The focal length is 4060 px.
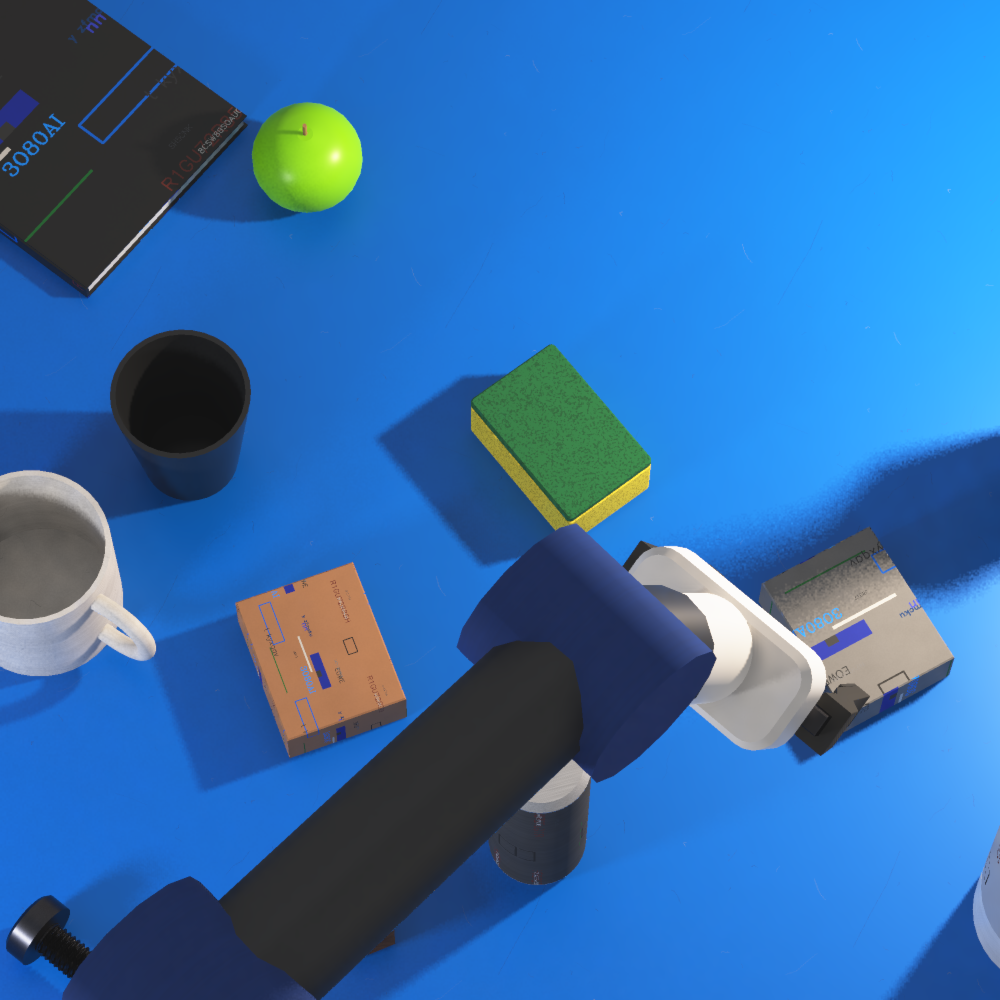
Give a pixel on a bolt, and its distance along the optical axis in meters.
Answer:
(46,937), 2.165 meters

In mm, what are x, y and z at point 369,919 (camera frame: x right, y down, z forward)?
(-50, 161, 1561)

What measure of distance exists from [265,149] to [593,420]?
9.77 inches

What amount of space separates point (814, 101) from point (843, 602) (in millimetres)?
328

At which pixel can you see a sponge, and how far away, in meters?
(560, 442), 2.261 meters

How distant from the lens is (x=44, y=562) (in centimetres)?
227.0

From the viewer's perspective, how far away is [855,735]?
7.342ft

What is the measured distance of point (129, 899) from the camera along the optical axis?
2200 millimetres

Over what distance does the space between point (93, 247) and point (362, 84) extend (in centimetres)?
19.0

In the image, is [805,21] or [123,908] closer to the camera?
[123,908]

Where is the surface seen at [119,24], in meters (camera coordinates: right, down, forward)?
(-0.224, -0.280, 2.392)

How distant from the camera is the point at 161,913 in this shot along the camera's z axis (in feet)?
5.01

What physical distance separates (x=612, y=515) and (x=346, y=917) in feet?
2.49

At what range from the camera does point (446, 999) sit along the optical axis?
85.81 inches

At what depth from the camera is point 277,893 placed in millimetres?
1549

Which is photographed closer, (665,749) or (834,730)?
(834,730)

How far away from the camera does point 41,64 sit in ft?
7.81

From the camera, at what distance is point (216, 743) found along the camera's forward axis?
2.23 m
